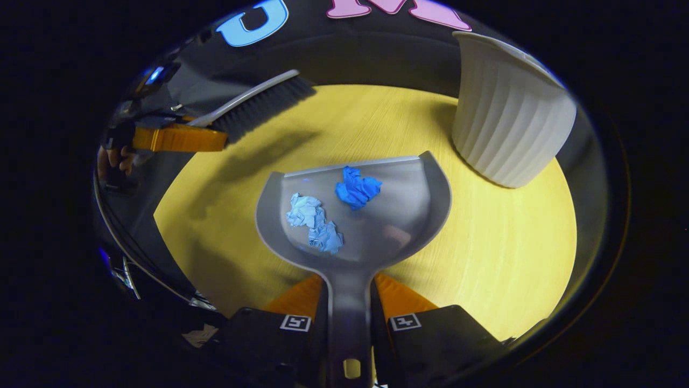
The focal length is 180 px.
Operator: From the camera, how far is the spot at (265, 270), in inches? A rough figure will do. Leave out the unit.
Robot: 7
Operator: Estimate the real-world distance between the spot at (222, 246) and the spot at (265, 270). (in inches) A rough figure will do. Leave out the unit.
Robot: 4
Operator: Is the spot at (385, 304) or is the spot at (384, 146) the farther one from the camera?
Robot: spot at (384, 146)
